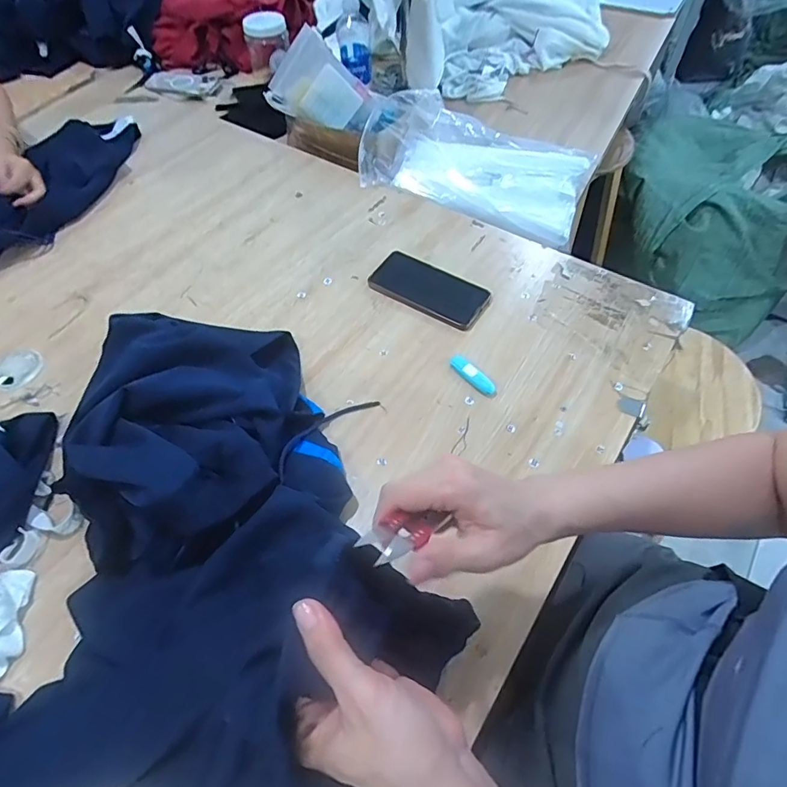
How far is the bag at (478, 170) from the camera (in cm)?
83.7
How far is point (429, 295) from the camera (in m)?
0.686
